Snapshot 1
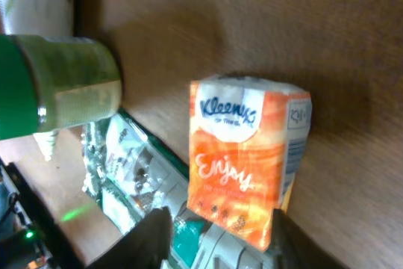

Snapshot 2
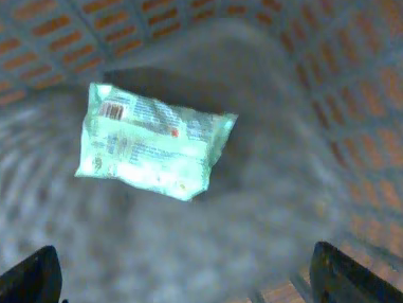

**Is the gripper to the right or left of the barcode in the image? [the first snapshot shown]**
Left

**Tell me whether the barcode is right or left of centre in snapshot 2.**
Left

